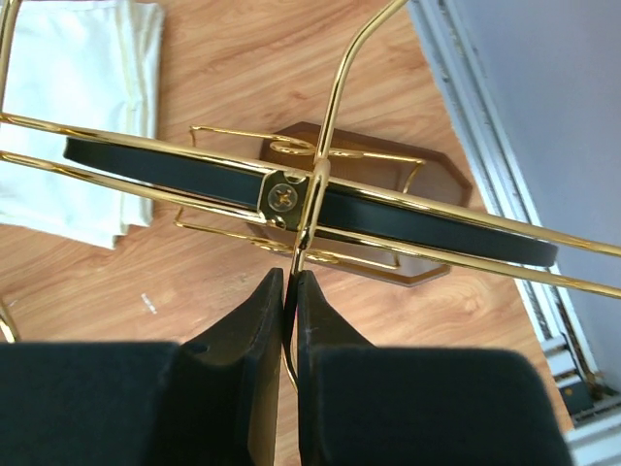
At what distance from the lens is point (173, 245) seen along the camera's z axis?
1.346 ft

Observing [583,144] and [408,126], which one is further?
[408,126]

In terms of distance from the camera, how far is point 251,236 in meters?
0.397

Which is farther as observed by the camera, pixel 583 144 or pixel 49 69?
pixel 49 69

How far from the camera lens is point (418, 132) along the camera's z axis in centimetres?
39.5

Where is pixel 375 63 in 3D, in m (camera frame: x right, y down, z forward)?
(0.071, -0.175, 0.395)

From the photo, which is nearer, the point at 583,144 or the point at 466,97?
the point at 583,144

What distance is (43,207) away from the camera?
39.5 centimetres

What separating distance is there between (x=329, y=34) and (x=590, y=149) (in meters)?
0.268

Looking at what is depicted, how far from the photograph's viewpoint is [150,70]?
38.2 centimetres

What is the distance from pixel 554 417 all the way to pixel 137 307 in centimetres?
44.1

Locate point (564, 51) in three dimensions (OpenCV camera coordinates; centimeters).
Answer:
(20.3, -14.1, 29.5)

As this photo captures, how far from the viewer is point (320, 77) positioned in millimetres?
398

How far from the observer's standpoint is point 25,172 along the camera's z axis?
398 millimetres

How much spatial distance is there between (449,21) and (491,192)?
19.0 cm

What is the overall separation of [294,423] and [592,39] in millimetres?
435

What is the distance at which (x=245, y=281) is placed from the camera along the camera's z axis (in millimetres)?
408

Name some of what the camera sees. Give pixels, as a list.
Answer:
- wine glass rack (408, 208)
